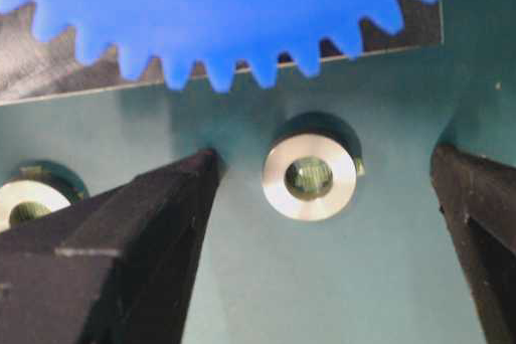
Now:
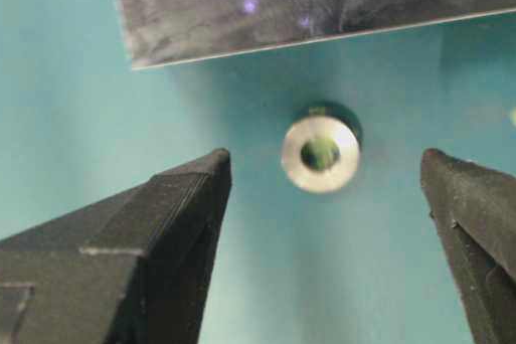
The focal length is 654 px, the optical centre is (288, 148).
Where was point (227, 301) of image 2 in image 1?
out of view
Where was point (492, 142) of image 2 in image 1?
[236, 203]
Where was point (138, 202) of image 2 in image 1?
on the gripper
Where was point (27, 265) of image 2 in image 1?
on the gripper
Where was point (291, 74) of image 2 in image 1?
out of view
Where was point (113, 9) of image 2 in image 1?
out of view
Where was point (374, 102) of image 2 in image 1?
[95, 158]
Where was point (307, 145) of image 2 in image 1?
[21, 206]
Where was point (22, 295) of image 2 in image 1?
on the gripper
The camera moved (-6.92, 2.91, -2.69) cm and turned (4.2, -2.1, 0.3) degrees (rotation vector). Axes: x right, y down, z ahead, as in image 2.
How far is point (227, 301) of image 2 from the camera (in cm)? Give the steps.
Same point in image 1: out of view, so can't triangulate
Depth ≈ 21.9 cm
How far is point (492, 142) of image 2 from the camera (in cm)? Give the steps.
Same point in image 1: (236, 203)
Lens distortion: small
With the camera's turn undone = (236, 203) rotated by (-4.2, 2.1, -0.3) degrees = (260, 252)
Parallax in x = 260 - 492 = -232 px
Pixels from centre = 260 - 288 = -28 px
Depth = (focal length × move right - pixels from centre × move ahead) / parallax = (654 × (-6.92) - (-28) × (-2.69)) / (-232) = (-4525.68 - 75.32) / (-232) = -4601 / (-232) = 19.8 cm
